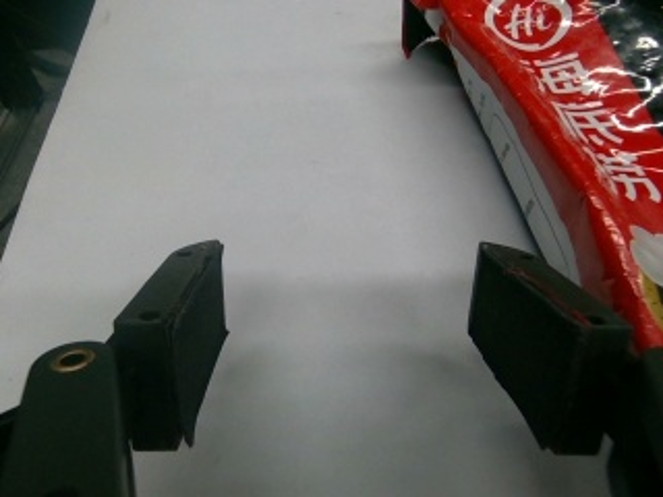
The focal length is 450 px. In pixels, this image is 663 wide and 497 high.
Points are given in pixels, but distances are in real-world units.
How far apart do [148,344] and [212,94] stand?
133mm

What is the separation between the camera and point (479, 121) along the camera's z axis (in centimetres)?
16.7

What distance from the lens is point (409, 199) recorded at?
0.476ft

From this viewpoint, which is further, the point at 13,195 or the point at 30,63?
the point at 30,63

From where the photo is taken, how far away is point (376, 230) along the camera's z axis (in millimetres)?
138

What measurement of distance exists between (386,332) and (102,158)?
0.380ft

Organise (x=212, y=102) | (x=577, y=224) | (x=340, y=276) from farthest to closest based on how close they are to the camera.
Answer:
1. (x=212, y=102)
2. (x=340, y=276)
3. (x=577, y=224)

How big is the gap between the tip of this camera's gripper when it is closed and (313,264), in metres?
0.019

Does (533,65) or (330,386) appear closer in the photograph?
(330,386)

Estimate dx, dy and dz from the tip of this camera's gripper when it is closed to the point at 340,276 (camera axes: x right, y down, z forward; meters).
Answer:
(0.000, 0.000, 0.014)

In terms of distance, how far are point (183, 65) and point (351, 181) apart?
0.097 m

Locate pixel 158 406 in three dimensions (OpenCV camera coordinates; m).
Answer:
(-0.028, 0.026, 0.071)

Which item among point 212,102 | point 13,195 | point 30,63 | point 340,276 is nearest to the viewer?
point 340,276

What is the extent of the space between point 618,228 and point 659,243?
1.4 cm

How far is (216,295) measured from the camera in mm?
95

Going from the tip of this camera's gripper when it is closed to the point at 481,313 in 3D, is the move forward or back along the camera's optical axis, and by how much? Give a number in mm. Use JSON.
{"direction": "back", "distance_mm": 27}

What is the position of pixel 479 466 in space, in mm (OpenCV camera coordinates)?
(32, 48, 100)

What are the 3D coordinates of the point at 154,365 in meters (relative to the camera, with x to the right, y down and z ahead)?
(-0.028, 0.019, 0.070)

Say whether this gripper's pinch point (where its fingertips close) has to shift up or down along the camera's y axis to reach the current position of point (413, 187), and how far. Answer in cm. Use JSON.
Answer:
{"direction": "up", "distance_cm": 2.7}

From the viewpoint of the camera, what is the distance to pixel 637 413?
58 mm

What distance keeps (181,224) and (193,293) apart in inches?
2.50

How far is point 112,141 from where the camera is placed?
16.0 centimetres

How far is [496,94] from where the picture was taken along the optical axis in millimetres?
137

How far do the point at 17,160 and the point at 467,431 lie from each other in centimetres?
120.8

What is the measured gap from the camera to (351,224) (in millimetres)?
139

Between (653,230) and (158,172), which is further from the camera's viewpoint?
(158,172)

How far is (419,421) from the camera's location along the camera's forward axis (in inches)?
4.16
